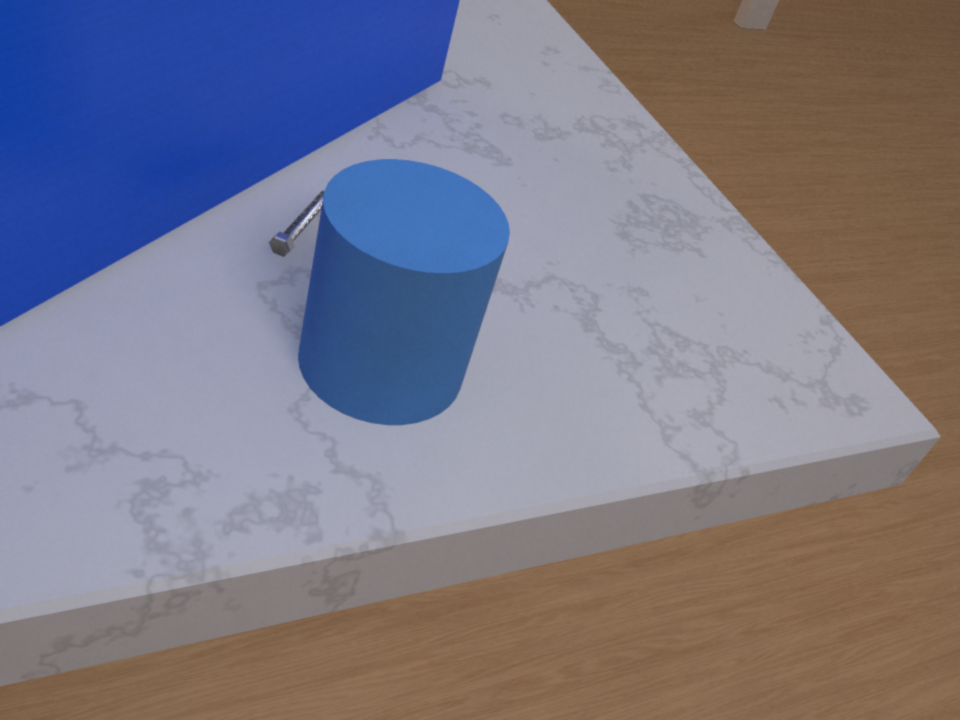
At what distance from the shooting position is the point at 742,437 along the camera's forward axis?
11.01 inches

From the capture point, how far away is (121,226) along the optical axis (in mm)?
260

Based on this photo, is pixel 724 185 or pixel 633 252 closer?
pixel 633 252

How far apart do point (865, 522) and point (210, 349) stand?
1.146 meters

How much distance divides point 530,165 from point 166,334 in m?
0.163

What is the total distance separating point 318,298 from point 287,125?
0.096m

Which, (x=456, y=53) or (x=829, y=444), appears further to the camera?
(x=456, y=53)

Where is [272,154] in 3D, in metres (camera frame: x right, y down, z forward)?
(-0.066, -0.065, 0.308)

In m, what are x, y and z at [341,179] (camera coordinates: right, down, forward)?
(-0.034, -0.044, 0.234)

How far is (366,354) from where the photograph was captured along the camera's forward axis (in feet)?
0.766

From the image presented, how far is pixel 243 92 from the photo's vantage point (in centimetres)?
27.7

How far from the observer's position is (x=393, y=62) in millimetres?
347

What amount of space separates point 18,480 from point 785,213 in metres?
1.720

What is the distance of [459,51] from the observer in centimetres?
41.8

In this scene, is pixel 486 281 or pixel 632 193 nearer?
pixel 486 281

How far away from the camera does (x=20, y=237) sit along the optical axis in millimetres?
229

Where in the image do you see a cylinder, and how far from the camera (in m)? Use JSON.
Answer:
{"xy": [398, 289], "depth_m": 0.219}

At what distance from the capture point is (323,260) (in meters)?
0.228
